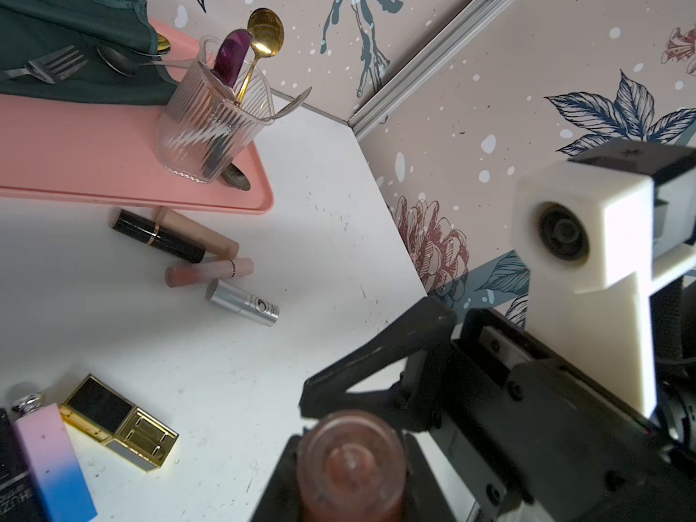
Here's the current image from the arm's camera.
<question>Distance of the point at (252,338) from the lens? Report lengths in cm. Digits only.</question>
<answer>37</answer>
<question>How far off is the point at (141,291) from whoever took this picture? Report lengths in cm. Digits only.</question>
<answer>31</answer>
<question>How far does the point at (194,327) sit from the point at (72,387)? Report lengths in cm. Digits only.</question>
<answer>10</answer>
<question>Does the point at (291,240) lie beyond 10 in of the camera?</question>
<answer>Yes</answer>
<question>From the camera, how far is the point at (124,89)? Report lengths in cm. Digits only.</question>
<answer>37</answer>
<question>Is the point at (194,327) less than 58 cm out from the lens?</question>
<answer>Yes</answer>
